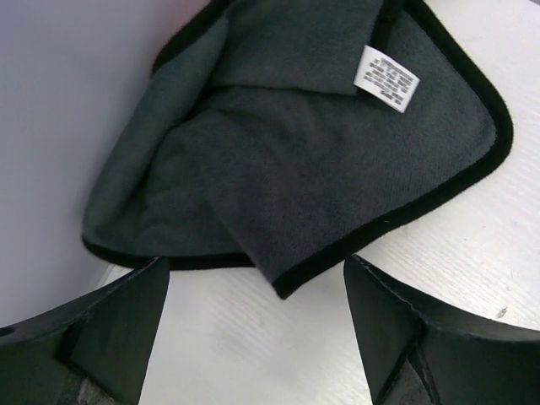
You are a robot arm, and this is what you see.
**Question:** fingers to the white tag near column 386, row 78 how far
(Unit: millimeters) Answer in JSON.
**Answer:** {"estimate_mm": 115}

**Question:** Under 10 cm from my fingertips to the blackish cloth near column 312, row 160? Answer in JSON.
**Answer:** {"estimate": true}

